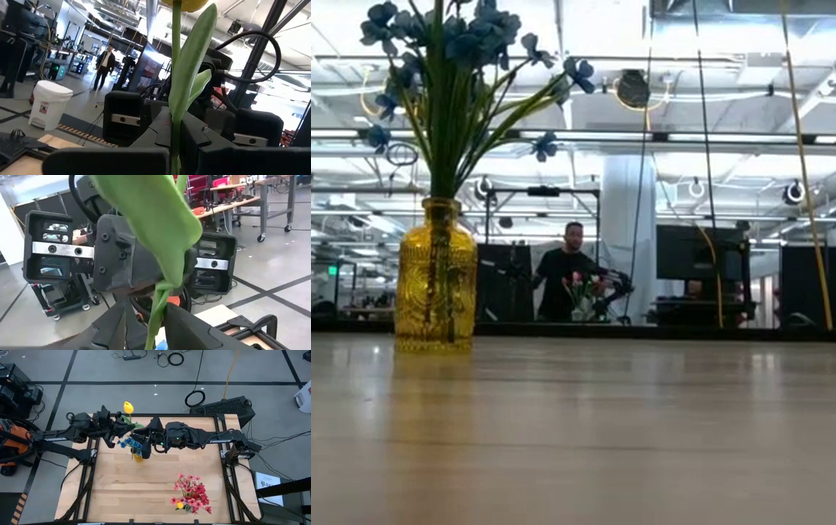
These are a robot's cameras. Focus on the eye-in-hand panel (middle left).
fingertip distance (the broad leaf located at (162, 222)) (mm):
56
